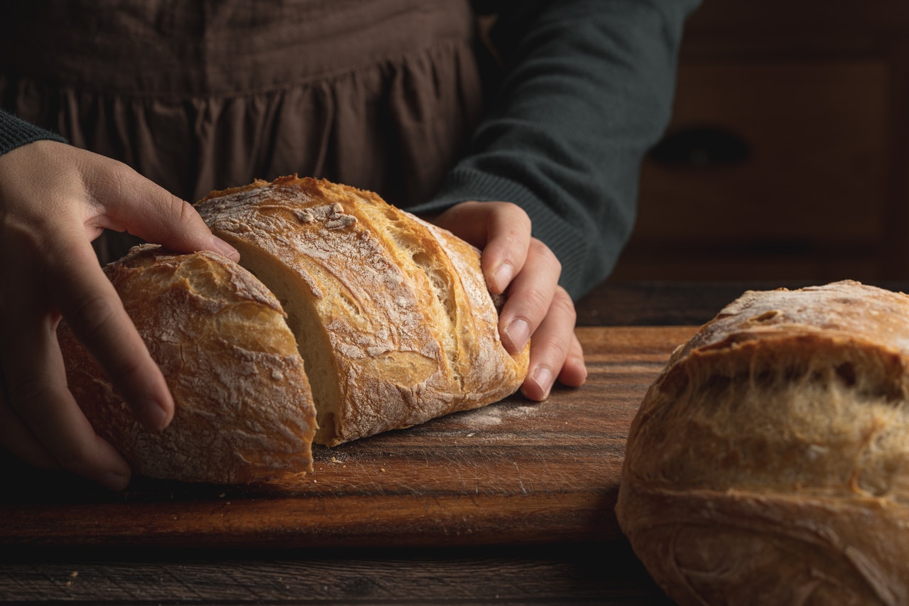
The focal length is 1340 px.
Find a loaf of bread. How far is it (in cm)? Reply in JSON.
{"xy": [301, 332], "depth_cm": 66.9}
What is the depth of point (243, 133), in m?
0.858
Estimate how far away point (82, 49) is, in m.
0.818
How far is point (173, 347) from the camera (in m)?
0.622
